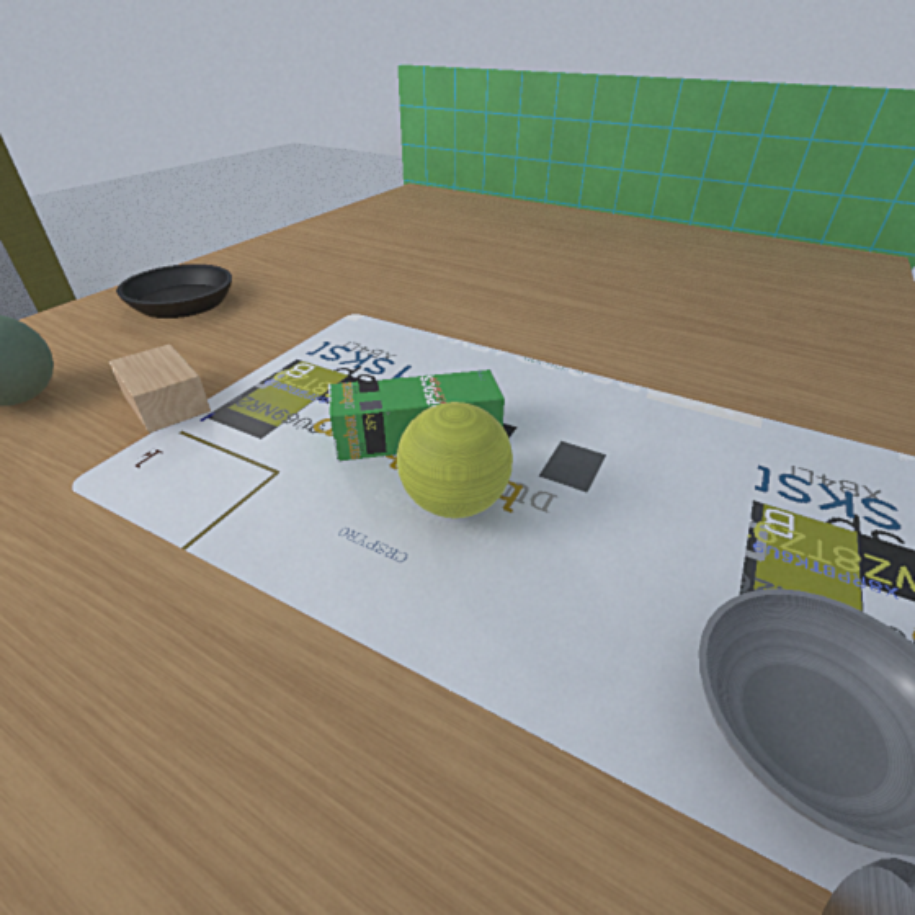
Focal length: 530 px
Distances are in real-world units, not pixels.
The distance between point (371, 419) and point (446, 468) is 8.8 centimeters.
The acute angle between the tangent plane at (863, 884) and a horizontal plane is 90 deg.
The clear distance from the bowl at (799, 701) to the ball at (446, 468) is 11.7 centimeters.
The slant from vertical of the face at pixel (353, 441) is 0 deg.
